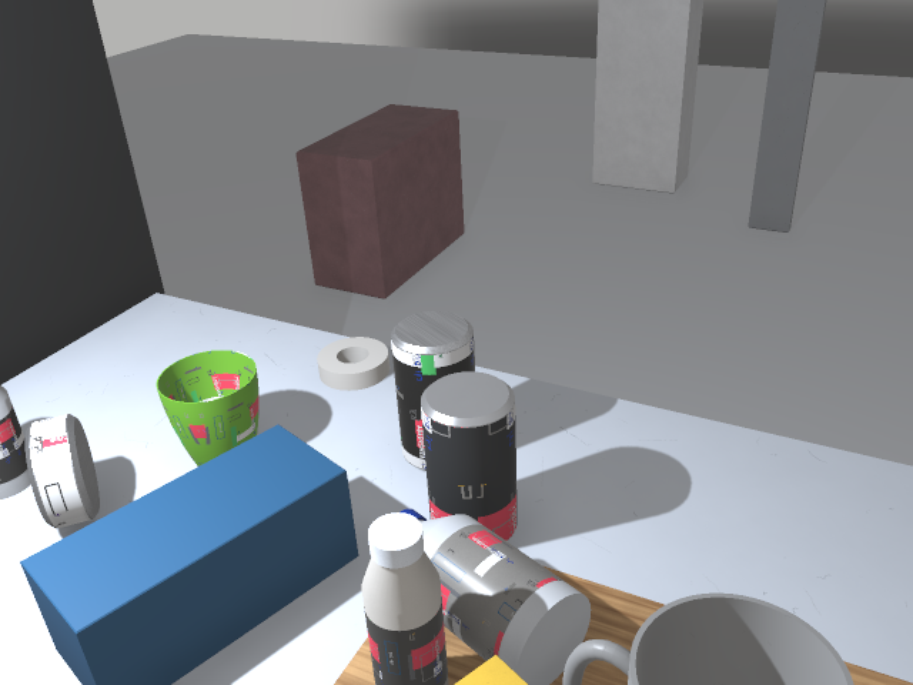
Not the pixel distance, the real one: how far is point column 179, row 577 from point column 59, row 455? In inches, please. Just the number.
7.2
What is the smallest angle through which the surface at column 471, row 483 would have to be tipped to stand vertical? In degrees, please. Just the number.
0
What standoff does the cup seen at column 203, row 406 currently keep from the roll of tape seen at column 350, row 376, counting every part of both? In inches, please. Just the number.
3.8
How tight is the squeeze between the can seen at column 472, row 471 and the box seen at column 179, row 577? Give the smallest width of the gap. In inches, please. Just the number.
2.3
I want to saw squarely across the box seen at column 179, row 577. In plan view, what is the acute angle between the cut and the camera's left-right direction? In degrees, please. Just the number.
47
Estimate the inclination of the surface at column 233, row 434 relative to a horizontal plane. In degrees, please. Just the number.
79
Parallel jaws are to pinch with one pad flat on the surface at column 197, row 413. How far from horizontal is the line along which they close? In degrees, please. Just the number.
4
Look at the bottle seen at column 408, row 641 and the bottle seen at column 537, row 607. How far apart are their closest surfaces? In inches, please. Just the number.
0.4
